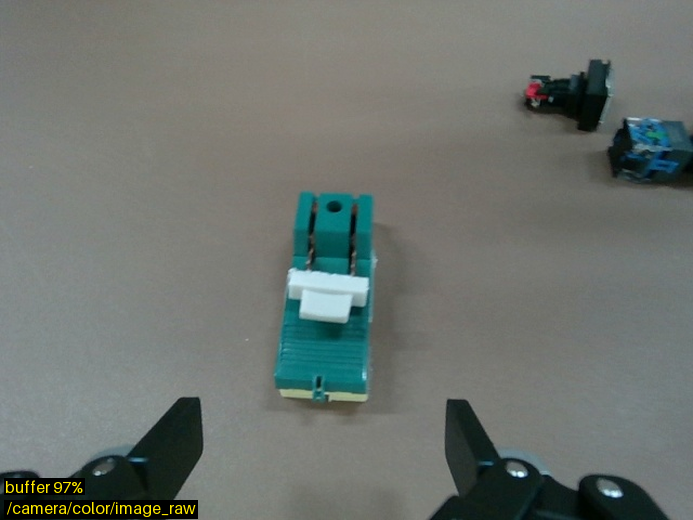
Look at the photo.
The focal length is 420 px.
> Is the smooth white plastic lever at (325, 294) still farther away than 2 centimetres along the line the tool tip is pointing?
Yes
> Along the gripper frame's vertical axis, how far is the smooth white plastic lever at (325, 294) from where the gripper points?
Up by 4.6 centimetres
